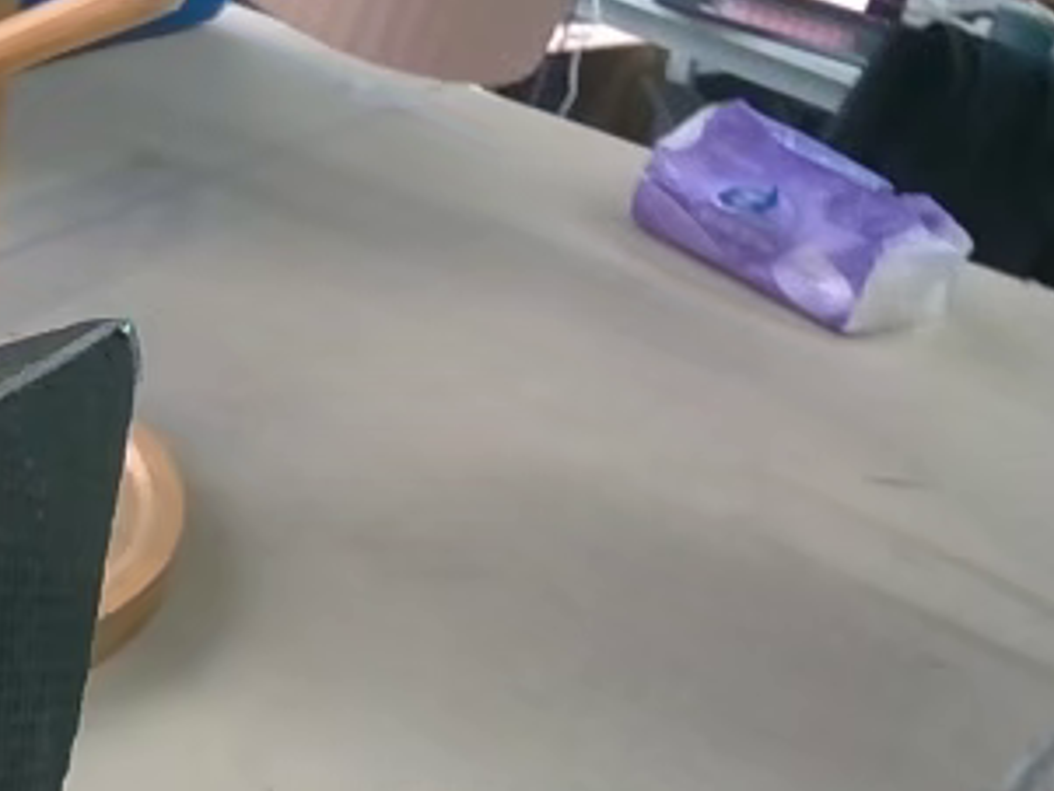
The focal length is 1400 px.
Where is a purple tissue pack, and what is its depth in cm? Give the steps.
Pixel: (866, 257)
Edge pixels: (654, 148), (944, 297)
Apparent size = sqrt((944 - 654)**2 + (297 - 148)**2) = 326 px
True size ~ 13.8 cm
Depth = focal length * true size / apparent size = 1400 * 13.8 / 326 = 59.3 cm
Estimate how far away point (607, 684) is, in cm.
30.6
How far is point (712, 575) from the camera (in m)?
0.36
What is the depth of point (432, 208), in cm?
56.4
